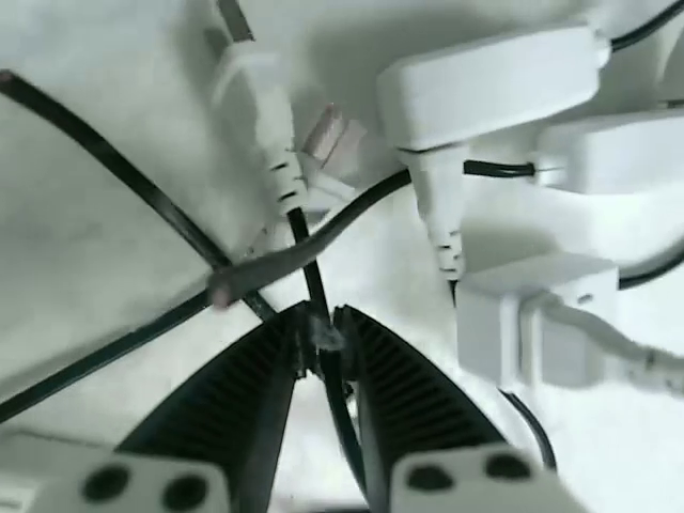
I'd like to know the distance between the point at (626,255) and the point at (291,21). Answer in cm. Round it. roughly 13 cm
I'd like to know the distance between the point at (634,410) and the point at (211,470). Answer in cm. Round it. roughly 17 cm
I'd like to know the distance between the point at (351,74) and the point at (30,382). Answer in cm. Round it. roughly 13 cm
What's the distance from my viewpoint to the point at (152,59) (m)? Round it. roughly 0.13 m
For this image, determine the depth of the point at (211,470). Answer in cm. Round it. roughly 8 cm
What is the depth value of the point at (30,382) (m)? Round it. roughly 0.15 m
